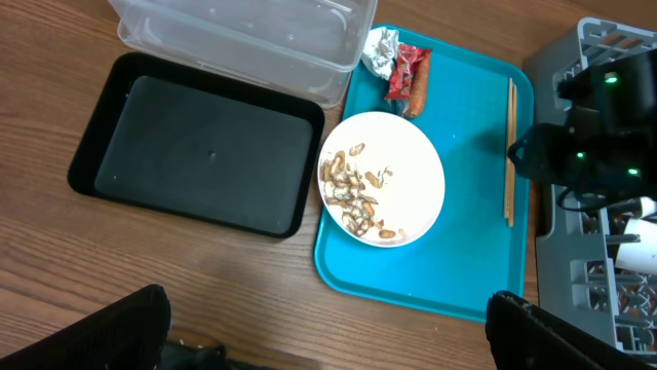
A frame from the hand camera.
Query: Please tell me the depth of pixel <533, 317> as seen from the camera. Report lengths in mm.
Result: It's about 76 mm away.
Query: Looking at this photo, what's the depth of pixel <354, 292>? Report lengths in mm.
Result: Maybe 427 mm.
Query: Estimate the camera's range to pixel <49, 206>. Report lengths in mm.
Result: Around 392 mm.
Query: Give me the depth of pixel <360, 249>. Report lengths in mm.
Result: 452 mm from the camera.
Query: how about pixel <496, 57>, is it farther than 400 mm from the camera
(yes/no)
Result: Yes
